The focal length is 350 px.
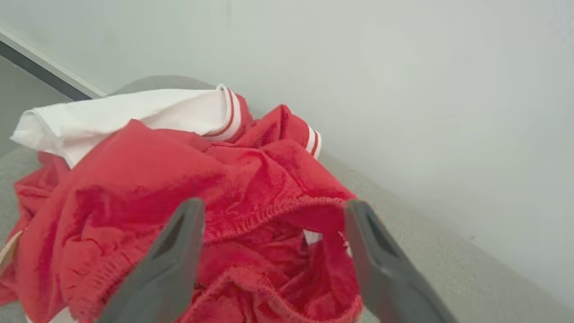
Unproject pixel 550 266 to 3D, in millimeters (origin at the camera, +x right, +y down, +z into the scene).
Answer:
(455, 182, 606)

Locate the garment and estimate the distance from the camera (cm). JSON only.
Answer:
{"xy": [146, 178], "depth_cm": 18.1}

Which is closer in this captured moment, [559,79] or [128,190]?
[128,190]

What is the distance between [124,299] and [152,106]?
0.190 meters

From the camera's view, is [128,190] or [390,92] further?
[390,92]

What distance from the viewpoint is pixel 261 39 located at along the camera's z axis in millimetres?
559

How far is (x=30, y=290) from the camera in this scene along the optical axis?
0.164 m

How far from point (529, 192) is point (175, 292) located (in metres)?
0.621

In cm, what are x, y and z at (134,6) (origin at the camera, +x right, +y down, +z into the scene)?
(-25.4, -25.8, 59.4)

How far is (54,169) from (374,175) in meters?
0.500

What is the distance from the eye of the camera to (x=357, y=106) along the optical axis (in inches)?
22.28

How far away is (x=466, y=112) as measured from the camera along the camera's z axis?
52.5 centimetres

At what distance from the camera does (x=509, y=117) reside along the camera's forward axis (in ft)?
1.677

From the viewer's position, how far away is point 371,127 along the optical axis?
1.890ft

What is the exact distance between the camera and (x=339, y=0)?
1.647 feet

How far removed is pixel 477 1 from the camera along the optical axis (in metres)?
0.460

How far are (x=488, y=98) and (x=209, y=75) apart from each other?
42.8cm

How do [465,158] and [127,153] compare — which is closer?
[127,153]
